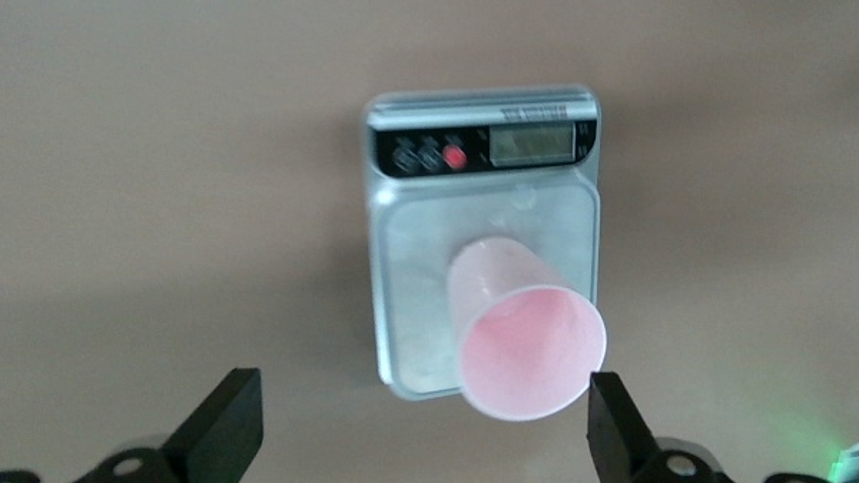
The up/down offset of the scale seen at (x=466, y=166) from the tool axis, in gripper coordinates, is 2 inches up.
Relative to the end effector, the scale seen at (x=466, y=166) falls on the right.
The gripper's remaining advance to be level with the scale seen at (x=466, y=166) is 7 inches.
